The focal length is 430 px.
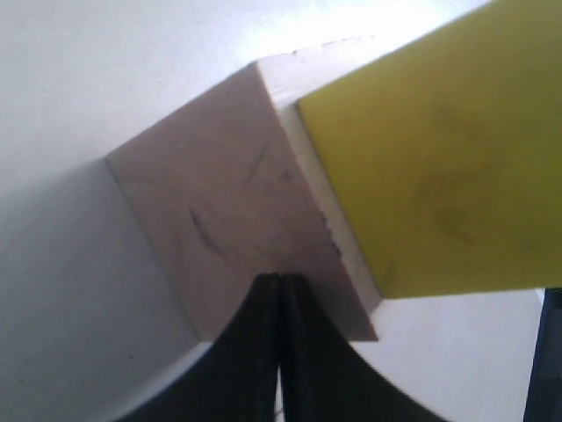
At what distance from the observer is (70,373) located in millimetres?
133

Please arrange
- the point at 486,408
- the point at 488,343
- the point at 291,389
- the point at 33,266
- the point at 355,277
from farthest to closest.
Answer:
1. the point at 488,343
2. the point at 486,408
3. the point at 33,266
4. the point at 355,277
5. the point at 291,389

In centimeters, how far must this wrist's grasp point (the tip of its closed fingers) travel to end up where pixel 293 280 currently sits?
1.3

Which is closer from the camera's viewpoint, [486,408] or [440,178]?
[440,178]

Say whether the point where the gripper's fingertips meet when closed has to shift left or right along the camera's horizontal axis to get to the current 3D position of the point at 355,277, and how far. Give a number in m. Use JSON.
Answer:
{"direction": "right", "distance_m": 0.018}

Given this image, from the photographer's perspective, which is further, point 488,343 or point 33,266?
point 488,343

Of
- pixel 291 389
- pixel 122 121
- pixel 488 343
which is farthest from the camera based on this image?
pixel 488 343

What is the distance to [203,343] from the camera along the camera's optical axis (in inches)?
6.59

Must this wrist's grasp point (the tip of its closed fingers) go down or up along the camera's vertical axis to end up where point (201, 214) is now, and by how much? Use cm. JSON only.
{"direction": "up", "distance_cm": 2.5}

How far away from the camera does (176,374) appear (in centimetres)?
15.7

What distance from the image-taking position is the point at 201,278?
149 millimetres

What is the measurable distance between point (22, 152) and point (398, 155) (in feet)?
0.379

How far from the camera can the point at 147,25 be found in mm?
186

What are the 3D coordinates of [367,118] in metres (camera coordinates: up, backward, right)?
(0.016, -0.096, 0.020)

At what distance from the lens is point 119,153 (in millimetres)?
149

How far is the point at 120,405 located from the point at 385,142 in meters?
0.118

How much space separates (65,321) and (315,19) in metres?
0.235

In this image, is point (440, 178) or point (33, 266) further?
point (33, 266)

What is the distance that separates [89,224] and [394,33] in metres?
0.317

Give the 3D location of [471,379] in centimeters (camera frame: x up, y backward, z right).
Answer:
(-14.0, -32.6, 14.3)

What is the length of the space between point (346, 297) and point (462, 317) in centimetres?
26.9

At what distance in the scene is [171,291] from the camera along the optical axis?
0.163 meters

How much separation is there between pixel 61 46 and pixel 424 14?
387 millimetres

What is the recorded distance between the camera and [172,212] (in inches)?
5.65

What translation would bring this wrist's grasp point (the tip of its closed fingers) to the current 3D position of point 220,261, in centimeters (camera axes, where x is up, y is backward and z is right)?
(1.0, -1.8, -2.0)

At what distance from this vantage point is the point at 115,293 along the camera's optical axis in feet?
0.486

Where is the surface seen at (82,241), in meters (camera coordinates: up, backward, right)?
(-0.017, -0.144, -0.065)
